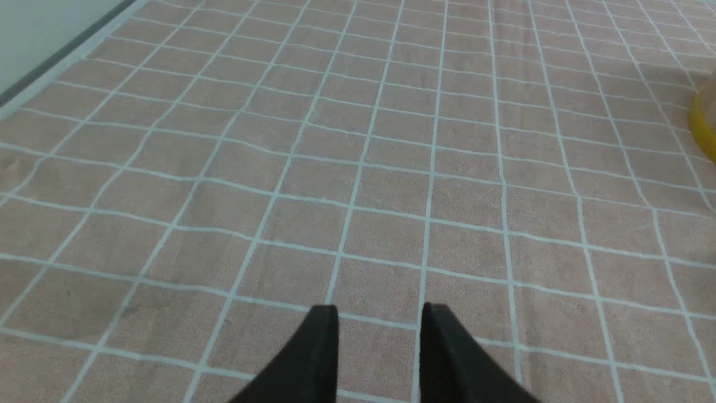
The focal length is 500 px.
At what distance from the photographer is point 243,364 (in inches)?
9.15

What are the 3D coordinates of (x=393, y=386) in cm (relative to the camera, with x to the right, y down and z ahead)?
(1.5, 8.2, 23.2)

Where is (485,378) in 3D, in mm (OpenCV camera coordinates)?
(20, 28, 83)

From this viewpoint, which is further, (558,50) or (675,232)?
(558,50)

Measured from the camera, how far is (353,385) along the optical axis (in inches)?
9.06

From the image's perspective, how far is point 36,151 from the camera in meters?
0.323

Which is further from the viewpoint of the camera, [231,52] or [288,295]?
[231,52]

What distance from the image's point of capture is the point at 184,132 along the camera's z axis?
352 mm

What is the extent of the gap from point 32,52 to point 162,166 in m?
0.183

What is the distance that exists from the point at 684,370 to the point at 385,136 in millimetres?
229

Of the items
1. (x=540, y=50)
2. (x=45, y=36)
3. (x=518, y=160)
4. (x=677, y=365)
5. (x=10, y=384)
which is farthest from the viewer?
(x=540, y=50)

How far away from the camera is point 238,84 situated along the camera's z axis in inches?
15.93

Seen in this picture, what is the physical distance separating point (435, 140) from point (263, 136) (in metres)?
0.125

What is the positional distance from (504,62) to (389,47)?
0.109 metres

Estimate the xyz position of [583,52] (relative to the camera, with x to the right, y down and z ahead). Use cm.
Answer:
(22.3, -15.5, 50.9)

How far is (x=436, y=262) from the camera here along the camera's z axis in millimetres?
288

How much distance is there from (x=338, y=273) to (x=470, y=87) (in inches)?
9.40

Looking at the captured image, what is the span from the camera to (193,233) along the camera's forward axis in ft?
0.941

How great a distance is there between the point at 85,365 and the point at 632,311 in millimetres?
274

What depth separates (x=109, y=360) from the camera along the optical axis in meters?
0.227

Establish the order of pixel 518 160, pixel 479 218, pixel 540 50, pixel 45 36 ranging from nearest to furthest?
pixel 479 218 → pixel 518 160 → pixel 45 36 → pixel 540 50

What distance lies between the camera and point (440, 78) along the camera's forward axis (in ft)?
1.447

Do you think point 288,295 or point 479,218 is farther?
point 479,218
